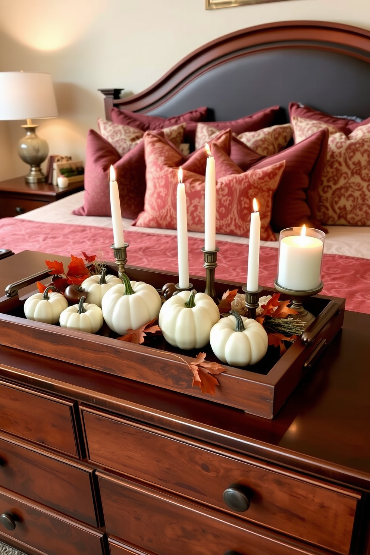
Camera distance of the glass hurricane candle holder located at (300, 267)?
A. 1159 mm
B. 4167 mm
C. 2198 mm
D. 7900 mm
A
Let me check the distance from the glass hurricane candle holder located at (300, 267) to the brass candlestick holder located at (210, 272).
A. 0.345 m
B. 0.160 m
B
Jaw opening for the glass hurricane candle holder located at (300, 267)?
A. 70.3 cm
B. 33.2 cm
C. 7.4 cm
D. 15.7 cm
C
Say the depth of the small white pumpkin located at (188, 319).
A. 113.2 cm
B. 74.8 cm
A
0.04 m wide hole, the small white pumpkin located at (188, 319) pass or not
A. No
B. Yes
A
